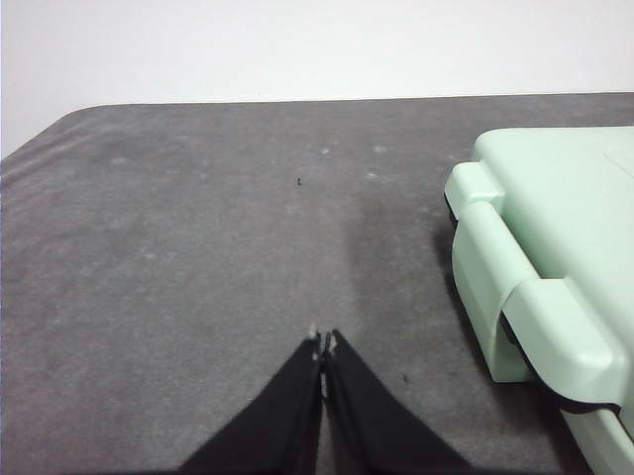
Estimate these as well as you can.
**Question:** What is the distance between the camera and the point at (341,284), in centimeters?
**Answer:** 32.3

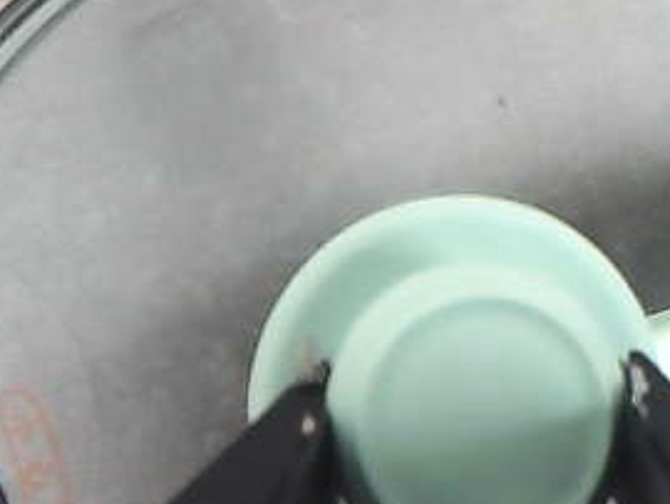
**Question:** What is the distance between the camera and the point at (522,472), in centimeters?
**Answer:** 10.6

